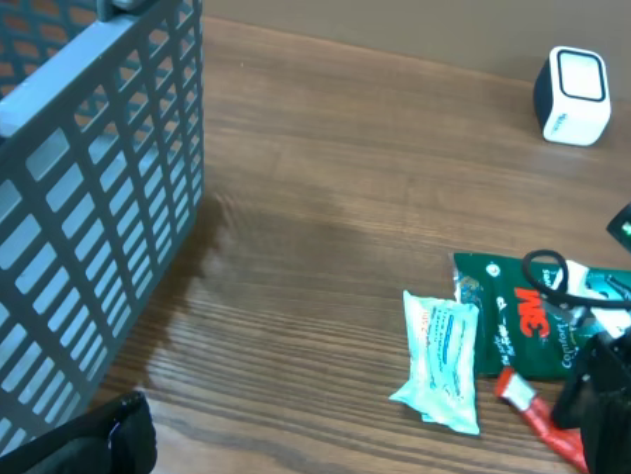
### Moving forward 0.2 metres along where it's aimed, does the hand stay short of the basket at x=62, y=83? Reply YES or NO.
NO

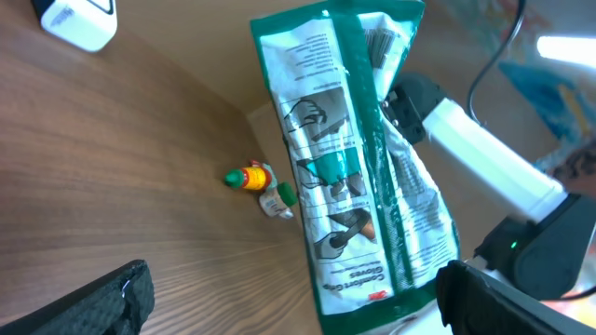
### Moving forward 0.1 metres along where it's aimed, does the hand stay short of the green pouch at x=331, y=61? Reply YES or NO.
YES

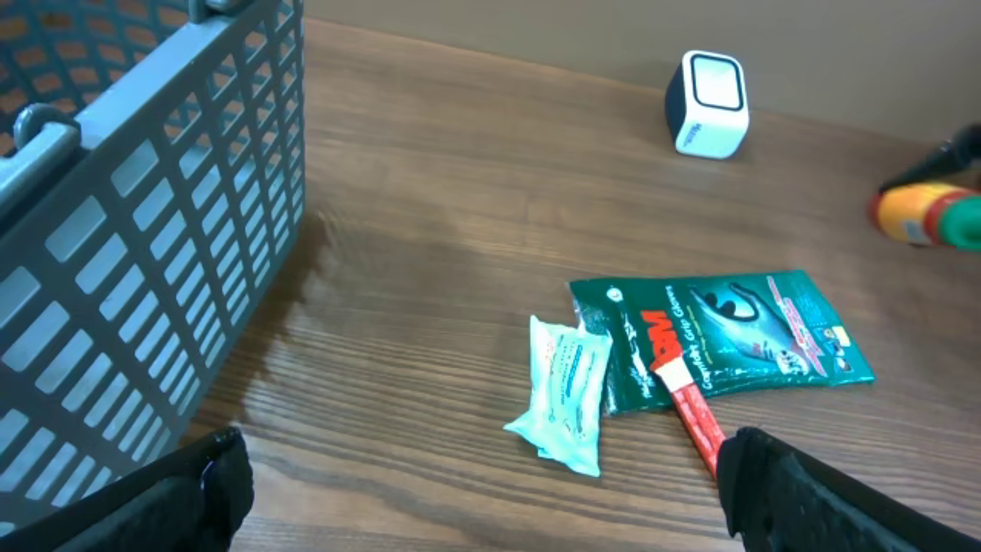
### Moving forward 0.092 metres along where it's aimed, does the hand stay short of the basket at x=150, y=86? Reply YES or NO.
YES

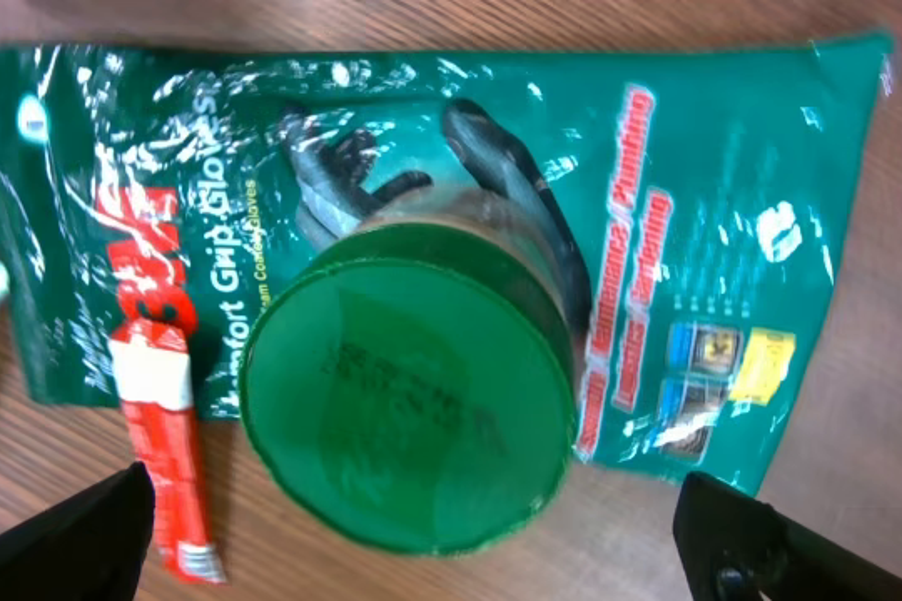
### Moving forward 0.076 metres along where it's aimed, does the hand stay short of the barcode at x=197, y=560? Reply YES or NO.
YES

